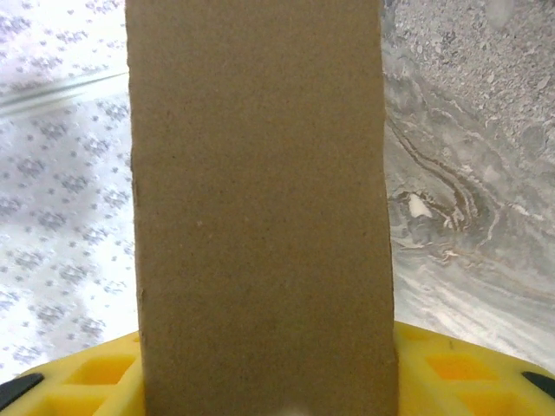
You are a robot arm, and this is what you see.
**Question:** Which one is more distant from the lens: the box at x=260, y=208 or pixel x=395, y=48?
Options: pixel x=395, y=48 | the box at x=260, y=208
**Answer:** pixel x=395, y=48

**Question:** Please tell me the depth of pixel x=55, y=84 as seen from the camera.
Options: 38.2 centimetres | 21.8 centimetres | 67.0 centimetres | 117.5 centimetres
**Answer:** 67.0 centimetres

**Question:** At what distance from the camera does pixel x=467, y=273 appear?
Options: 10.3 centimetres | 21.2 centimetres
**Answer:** 21.2 centimetres

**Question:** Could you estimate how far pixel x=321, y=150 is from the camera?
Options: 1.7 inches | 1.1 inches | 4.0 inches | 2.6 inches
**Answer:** 2.6 inches

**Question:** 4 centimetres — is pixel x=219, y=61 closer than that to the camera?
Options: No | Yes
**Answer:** No

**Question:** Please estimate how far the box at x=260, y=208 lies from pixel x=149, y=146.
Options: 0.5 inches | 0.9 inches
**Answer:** 0.9 inches

